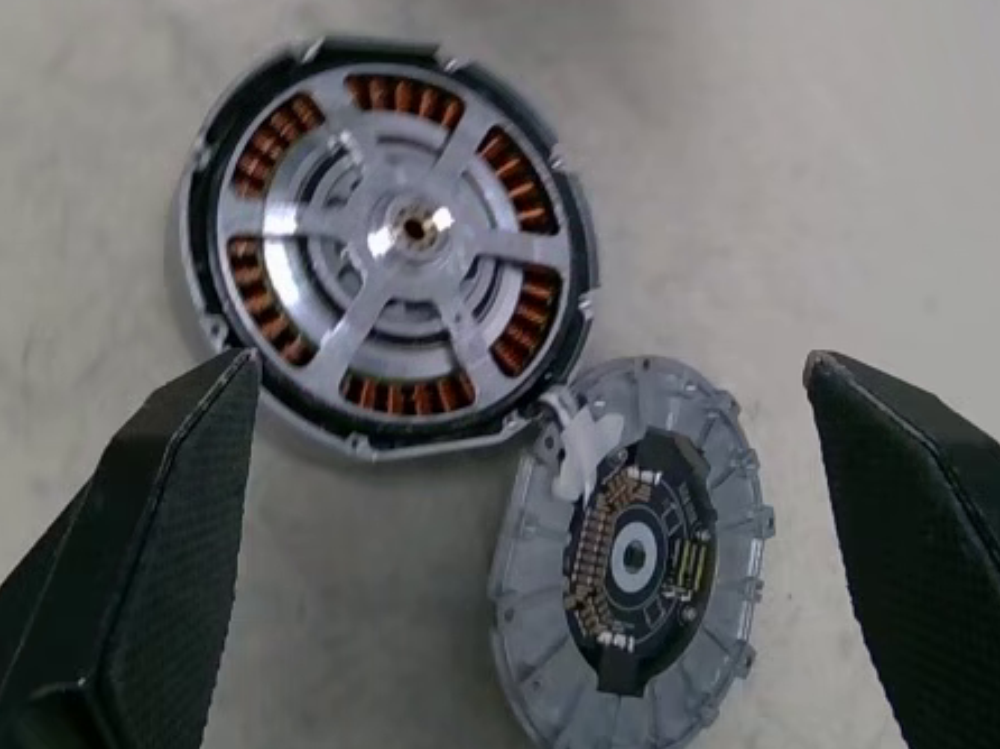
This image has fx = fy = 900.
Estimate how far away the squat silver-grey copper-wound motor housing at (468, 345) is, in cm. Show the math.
Real size ≈ 16.3 cm
Edges: (246, 76), (741, 676)
Size in pixels = √((741 - 246)² + (676 - 76)²) = 778 px
Depth = focal length × real size / size in pixels = 900 × 16.3 / 778 = 18.9 cm
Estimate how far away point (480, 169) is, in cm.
19.9
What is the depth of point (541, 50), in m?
0.232
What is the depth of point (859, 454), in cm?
9.3
